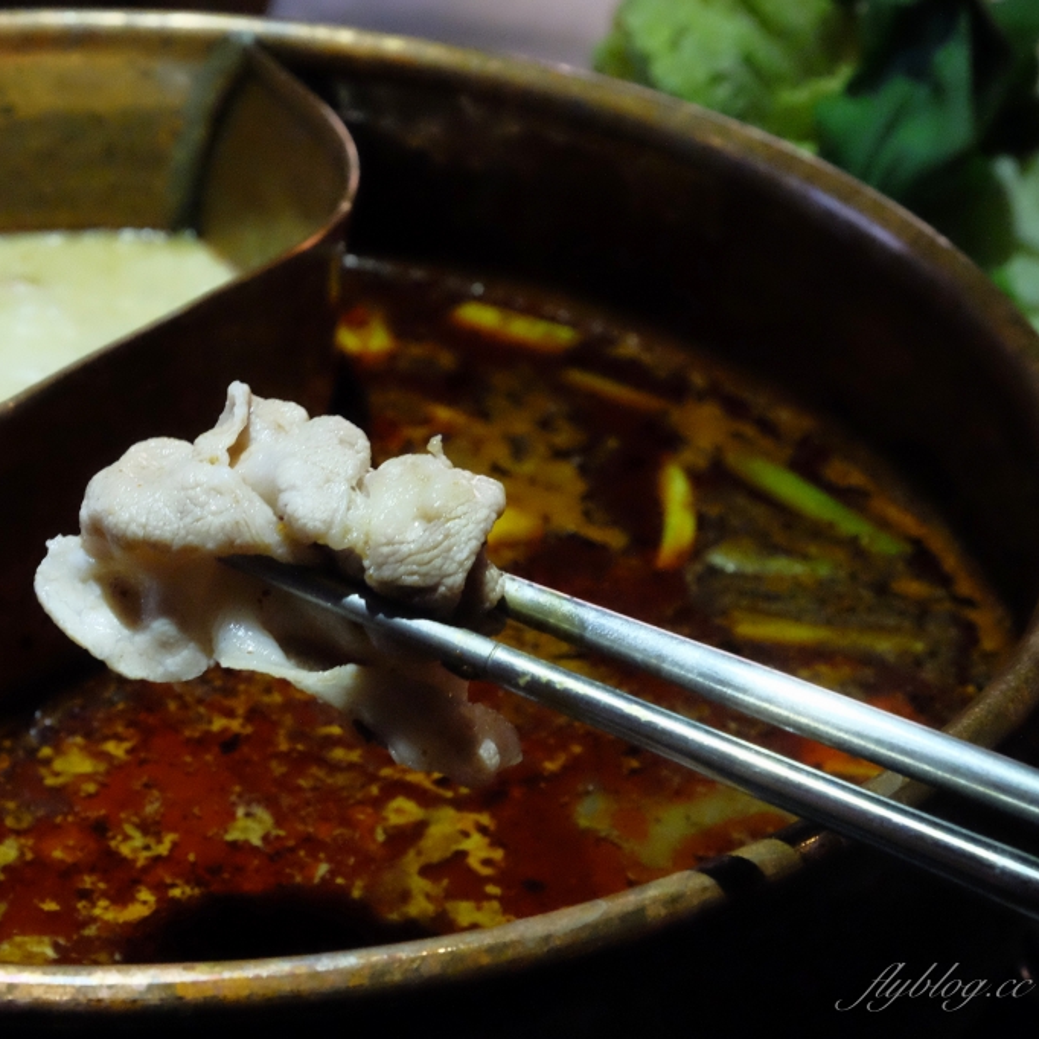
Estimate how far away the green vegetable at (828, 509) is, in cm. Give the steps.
Opposite edges: (730, 453), (899, 553)
Real size: about 4.3 cm
Size in the image = sqrt((899 - 730)^2 + (553 - 453)^2) = 196 px
Focal length: about 2120 px
Depth = focal length * real size / size in the image = 2120 * 4.3 / 196 = 46.5 cm
